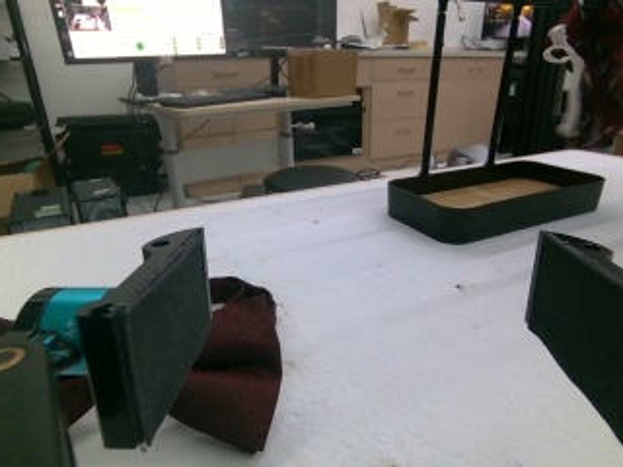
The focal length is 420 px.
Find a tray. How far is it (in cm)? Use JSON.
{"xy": [516, 205], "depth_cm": 34.6}
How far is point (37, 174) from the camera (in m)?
2.061
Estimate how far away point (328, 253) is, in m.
0.321
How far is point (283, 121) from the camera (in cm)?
204.8
